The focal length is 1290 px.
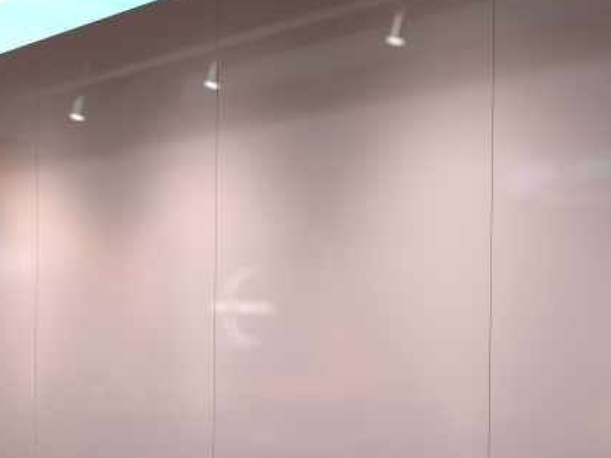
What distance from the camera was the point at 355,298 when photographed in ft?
17.0

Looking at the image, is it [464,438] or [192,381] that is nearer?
[464,438]

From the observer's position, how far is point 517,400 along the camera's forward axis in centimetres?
456

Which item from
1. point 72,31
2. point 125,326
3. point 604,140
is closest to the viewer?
point 604,140

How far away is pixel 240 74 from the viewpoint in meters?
5.78

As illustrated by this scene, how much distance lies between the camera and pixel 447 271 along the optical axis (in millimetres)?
4833

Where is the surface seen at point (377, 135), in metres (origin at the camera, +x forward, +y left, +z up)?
(5.14, -0.27, 0.36)

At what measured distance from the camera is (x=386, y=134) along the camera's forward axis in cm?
511

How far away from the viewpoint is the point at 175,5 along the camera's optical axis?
20.2 ft

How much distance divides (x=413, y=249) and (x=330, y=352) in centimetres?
59

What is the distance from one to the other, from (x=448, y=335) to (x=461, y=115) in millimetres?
801

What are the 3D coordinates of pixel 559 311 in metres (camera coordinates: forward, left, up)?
(4.46, -0.85, -0.28)

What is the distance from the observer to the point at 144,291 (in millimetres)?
6214

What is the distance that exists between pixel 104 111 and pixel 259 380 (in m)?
1.81

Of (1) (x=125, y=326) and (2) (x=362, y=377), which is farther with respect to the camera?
(1) (x=125, y=326)

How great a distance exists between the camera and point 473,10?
190 inches

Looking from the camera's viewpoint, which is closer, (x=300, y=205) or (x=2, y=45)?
(x=300, y=205)

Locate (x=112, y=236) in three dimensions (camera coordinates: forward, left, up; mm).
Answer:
(6444, 967, -34)

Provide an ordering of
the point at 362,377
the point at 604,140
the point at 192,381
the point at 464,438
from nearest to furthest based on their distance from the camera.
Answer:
the point at 604,140, the point at 464,438, the point at 362,377, the point at 192,381

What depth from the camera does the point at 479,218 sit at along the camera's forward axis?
4.74 metres

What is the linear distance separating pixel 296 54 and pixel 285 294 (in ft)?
3.29

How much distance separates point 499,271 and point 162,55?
2293 millimetres

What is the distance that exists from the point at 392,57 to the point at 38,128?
2.61 m
